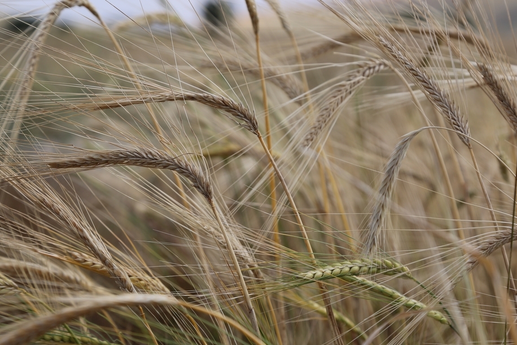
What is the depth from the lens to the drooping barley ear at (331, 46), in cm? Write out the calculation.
Opposite edges: (301, 56), (358, 34)
Real size across the line of sight: about 4.7 cm
Size in the image = sqrt((358 - 301)^2 + (56 - 34)^2) = 61 px
Focal length: about 890 px
Depth = focal length * real size / size in the image = 890 * 4.7 / 61 = 68.6 cm
